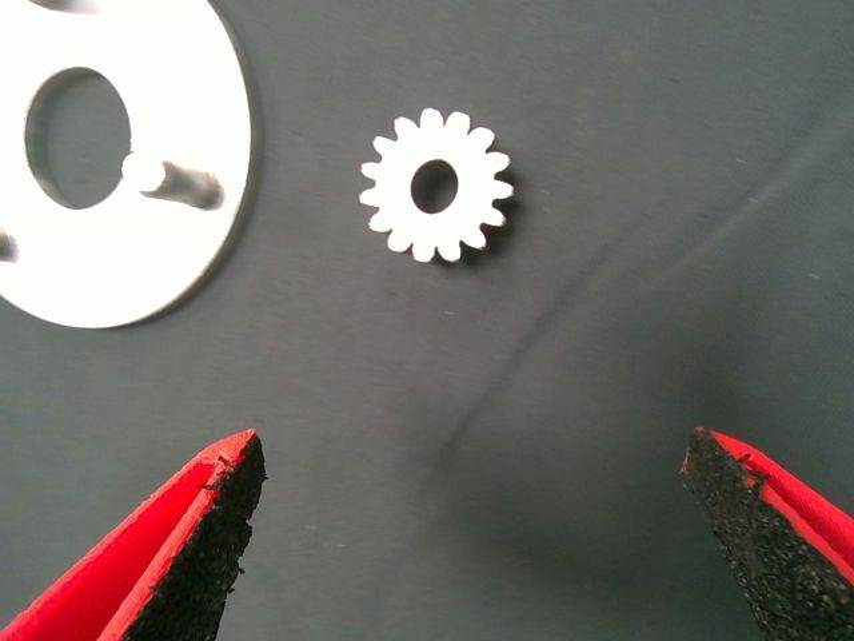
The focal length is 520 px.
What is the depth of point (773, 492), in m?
0.078
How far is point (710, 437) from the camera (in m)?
0.094
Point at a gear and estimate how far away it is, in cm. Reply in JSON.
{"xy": [419, 230], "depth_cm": 14.7}
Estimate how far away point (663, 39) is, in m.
0.148
